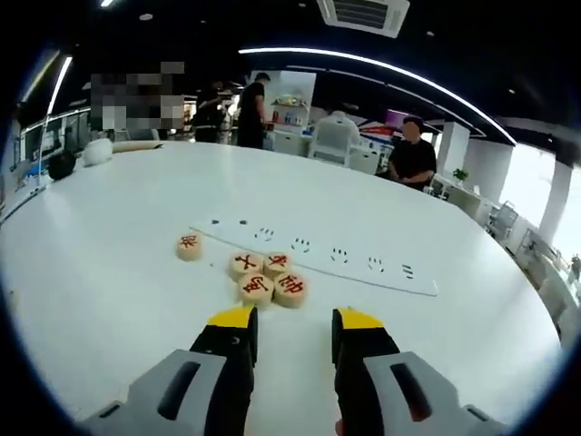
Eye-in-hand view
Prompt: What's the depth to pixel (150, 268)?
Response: 13.2 cm

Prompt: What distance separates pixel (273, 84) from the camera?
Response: 324.8 cm

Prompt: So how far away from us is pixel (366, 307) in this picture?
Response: 14.1 cm

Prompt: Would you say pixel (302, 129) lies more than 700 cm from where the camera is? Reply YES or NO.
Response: NO

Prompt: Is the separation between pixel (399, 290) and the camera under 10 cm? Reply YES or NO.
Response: NO

